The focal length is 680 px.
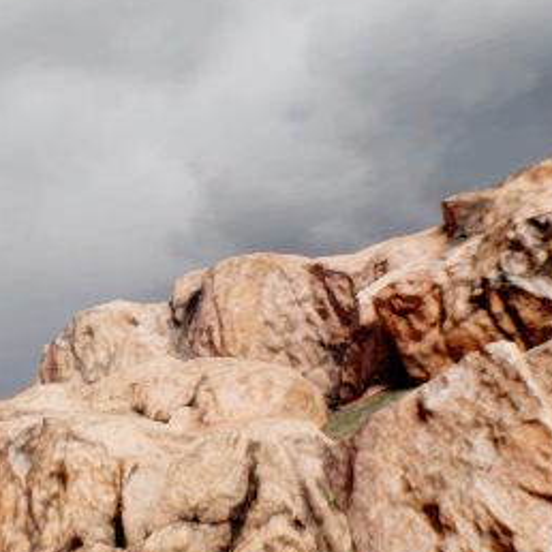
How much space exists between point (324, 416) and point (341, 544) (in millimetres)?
62844

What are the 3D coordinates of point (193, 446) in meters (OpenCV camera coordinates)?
(-2.37, 4.66, 18.41)

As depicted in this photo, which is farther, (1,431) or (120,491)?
(1,431)

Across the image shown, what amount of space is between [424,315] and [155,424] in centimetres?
3146

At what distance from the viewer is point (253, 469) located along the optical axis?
695 inches

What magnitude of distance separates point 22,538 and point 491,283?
49.3m

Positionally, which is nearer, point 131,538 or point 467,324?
point 131,538

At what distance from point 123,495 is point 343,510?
632 cm

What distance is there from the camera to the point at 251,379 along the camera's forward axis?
77205mm

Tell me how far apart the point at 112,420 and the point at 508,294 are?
3840 cm

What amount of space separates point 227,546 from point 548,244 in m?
59.5

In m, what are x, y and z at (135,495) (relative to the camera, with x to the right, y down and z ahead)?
(-4.20, 6.46, 19.48)

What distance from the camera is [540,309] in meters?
66.9

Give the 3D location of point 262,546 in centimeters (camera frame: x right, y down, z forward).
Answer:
(-46, 604, 1537)

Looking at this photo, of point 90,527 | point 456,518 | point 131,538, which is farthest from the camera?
point 90,527

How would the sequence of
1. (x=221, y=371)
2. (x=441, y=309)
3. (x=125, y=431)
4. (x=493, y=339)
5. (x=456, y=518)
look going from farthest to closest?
(x=221, y=371) → (x=441, y=309) → (x=493, y=339) → (x=125, y=431) → (x=456, y=518)

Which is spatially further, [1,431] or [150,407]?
[150,407]

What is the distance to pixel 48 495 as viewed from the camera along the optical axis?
5866 centimetres

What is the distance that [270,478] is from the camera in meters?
17.2

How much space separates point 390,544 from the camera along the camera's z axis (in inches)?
640

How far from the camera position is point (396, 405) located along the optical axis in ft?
58.4

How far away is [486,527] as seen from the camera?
1525cm

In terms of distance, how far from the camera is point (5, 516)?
59.1 meters
